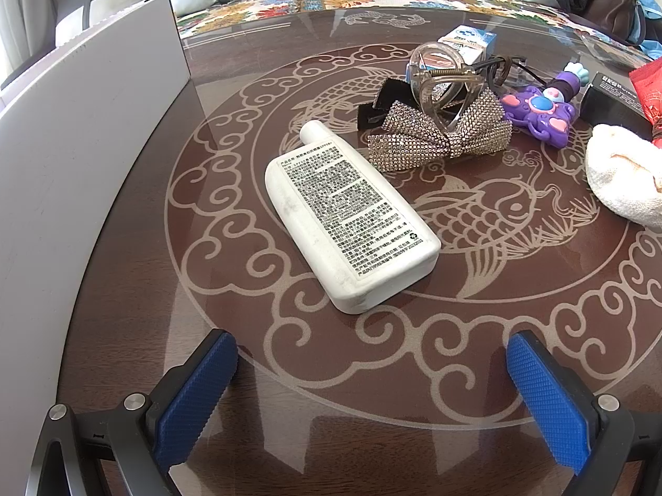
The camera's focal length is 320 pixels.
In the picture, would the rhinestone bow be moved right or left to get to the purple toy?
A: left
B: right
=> B
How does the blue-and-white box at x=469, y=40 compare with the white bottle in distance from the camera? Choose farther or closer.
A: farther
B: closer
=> A
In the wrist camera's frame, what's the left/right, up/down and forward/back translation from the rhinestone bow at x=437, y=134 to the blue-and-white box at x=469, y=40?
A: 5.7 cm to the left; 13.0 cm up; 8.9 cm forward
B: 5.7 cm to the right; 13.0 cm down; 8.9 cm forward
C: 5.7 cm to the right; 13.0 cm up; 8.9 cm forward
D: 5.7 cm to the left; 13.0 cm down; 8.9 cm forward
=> C
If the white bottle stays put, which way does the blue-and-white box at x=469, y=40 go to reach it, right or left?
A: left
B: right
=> A
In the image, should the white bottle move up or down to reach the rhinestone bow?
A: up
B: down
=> A
